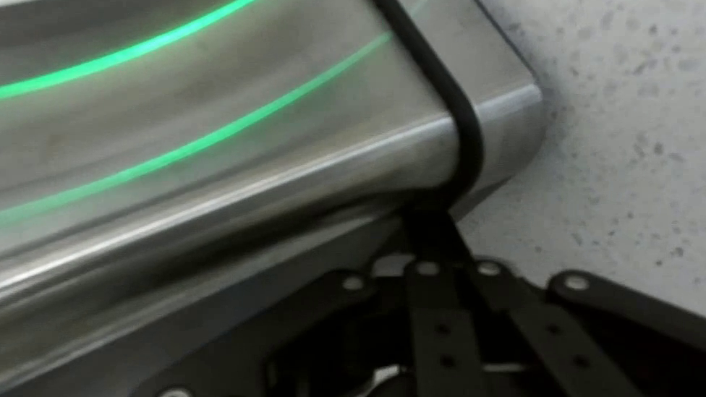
Query: Using depth, how far is pixel (223, 324) from pixel (435, 181)?
Result: 7.1 centimeters
Query: Tell me the distance from the camera to pixel (458, 364).
Result: 8.9 centimeters
Query: Order pixel (435, 181) and pixel (119, 307) by distance to the camera: which is closest?
Result: pixel (119, 307)
Query: I need to know if pixel (87, 193) is closer than 5 centimeters to the camera.
Result: no
